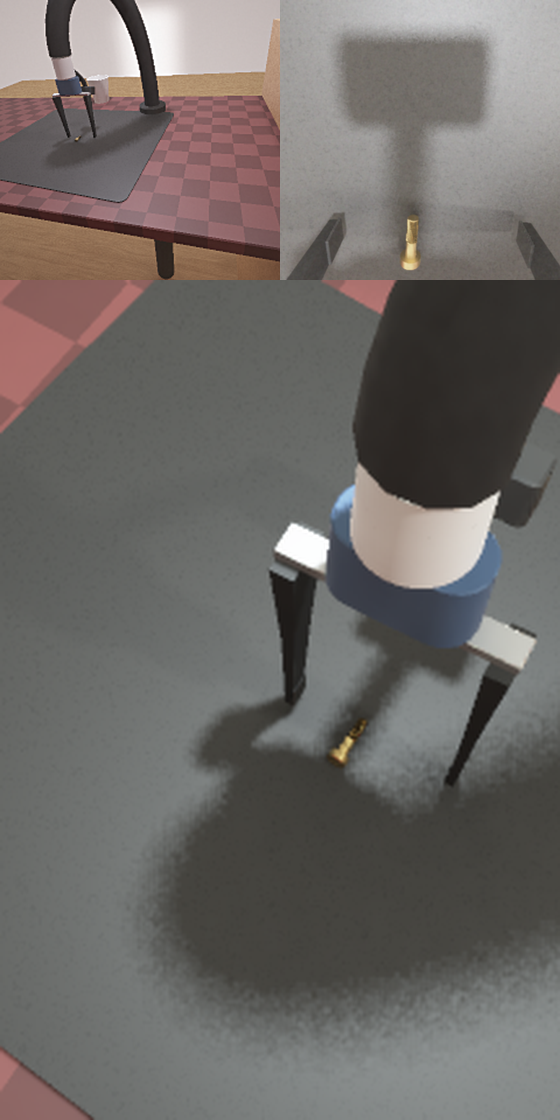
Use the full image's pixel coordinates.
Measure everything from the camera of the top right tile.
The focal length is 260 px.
point (420, 152) distance to camera: 4.3in
range to point (512, 7): 3.5in
distance camera to the bolt at (411, 253): 4.6in
3D dist the bolt at (411, 253) to point (403, 106): 2.6in
camera depth of point (376, 123): 4.1in
estimated depth of point (408, 120): 4.1in
point (523, 181) depth (from camera): 4.4in
